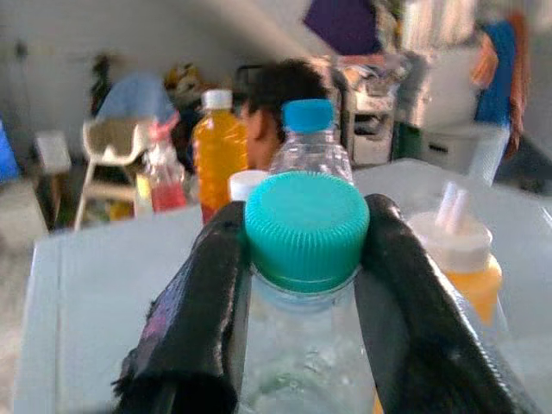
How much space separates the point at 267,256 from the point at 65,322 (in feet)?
1.190

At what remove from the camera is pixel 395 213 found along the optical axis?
8.6cm

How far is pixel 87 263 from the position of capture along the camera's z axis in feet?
1.486

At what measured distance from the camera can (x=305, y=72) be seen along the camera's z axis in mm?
796

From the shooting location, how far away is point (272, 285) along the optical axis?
0.084 metres

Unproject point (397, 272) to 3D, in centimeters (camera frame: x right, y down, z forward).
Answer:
(2.3, 1.3, 6.6)

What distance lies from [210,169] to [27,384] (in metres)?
0.259

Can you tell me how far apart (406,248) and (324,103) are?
130 millimetres

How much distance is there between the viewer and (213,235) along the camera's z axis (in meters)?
0.074

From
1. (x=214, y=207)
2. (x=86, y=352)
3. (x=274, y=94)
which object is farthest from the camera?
(x=274, y=94)

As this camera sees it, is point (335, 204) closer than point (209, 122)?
Yes

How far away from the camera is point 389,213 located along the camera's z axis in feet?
0.278

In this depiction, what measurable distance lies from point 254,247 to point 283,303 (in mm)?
16

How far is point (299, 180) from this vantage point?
0.093 meters

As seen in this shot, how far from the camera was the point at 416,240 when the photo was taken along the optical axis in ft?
0.244

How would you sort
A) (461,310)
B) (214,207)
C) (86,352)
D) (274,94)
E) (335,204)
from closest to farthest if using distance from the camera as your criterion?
1. (461,310)
2. (335,204)
3. (86,352)
4. (214,207)
5. (274,94)

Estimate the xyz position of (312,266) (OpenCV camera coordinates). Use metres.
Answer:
(0.008, 0.014, 0.078)

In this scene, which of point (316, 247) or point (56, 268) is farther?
point (56, 268)

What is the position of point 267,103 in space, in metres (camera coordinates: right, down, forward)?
(-0.020, -0.231, 0.806)

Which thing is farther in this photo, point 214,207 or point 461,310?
point 214,207

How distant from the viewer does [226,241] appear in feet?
0.239

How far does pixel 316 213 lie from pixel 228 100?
1.265ft
